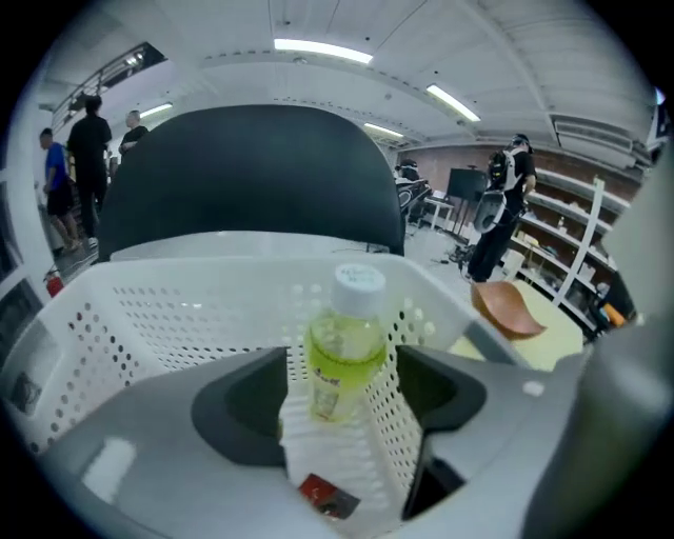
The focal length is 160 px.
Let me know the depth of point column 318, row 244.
1.83 m

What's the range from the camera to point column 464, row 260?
1.97 m

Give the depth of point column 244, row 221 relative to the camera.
0.16 m

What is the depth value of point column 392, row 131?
3.65 m

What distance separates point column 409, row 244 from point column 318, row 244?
1.39 m

